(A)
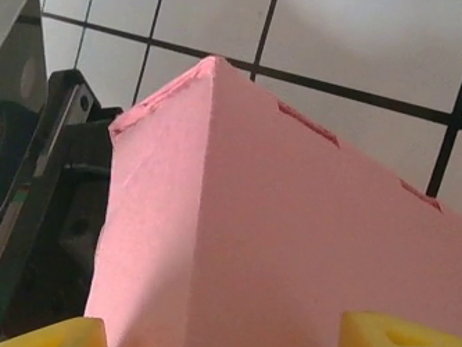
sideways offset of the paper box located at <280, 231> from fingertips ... 11 mm right.
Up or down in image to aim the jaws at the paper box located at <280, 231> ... Up.
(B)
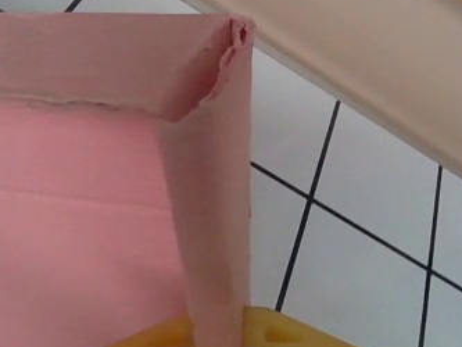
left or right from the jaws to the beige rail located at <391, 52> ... Right.
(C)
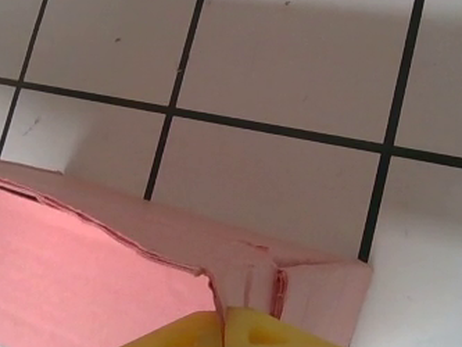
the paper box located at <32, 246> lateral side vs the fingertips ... Left.
